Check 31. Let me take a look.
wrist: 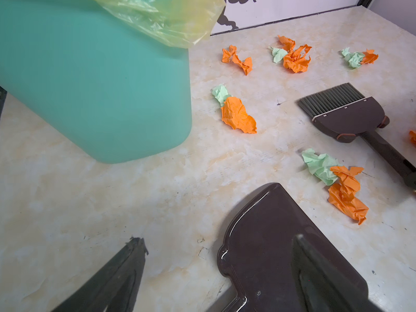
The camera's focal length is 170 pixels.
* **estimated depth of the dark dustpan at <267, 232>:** 25 centimeters
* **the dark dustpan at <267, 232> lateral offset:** right 8 centimeters
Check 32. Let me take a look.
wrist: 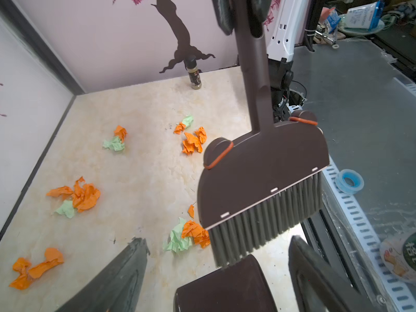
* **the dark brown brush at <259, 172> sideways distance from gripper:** right 4 centimeters
